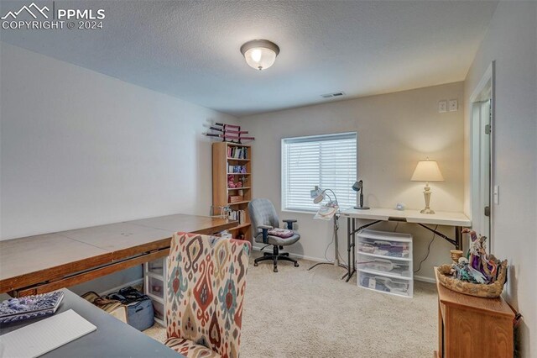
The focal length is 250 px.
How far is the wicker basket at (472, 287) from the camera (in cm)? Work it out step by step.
Edges: (437, 279), (506, 274)
Actual span ≈ 38.5 cm
Apparent span = √((506 - 437)² + (279 - 274)²) = 69 px
Depth = focal length · actual span / apparent span = 250 · 38.5 / 69 = 139.5 cm
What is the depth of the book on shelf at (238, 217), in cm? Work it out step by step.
Edges: (227, 217), (245, 217)
Actual span ≈ 30.7 cm
Apparent span = 245 - 227 = 18 px
Depth = focal length · actual span / apparent span = 250 · 30.7 / 18 = 426.4 cm
